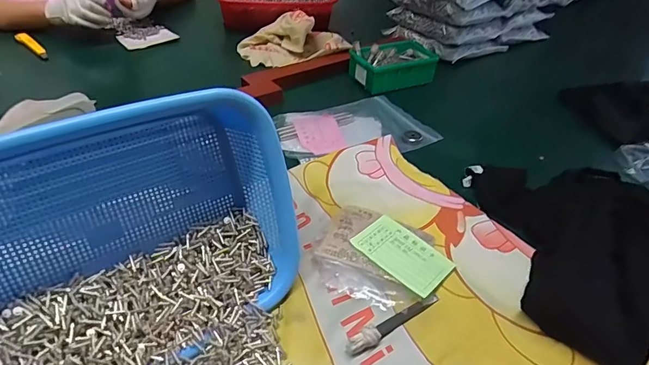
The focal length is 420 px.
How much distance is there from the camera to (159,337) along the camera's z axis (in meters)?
0.34

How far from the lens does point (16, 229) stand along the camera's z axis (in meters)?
0.32

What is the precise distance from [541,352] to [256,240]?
27.1 cm

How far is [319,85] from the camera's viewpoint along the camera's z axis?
0.74 metres

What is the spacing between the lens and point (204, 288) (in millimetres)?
372

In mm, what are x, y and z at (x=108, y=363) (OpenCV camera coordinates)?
(-167, 140, 324)

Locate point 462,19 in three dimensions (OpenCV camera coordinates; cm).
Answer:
(26.0, -30.6, 78.7)

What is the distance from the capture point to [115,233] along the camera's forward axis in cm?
35.6

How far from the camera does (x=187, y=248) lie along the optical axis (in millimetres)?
382

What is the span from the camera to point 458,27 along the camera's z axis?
2.621 feet

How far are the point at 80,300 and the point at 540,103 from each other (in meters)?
0.87

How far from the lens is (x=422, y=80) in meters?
0.77

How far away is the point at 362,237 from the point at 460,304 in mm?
116

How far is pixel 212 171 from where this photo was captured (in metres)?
0.39

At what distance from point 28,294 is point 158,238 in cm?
10.3

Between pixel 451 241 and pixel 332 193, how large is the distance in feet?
0.50

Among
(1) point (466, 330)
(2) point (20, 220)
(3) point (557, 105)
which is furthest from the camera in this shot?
(3) point (557, 105)

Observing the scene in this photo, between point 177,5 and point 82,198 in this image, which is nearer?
point 82,198

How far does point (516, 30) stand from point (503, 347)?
2.499 feet

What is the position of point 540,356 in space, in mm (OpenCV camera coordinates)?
(185, 148, 357)

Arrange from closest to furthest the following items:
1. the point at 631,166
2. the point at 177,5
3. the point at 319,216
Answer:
the point at 319,216 → the point at 631,166 → the point at 177,5

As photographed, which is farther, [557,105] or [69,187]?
[557,105]

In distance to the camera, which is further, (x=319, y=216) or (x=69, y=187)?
(x=319, y=216)
